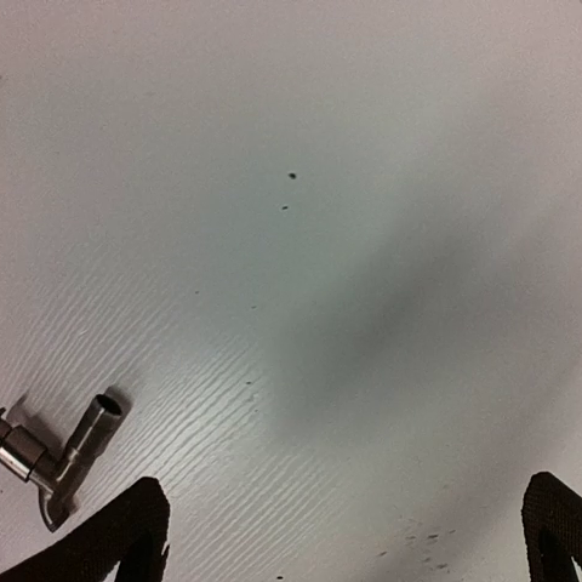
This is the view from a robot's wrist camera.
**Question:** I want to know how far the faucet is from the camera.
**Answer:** roughly 7.6 inches

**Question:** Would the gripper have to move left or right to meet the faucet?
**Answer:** left

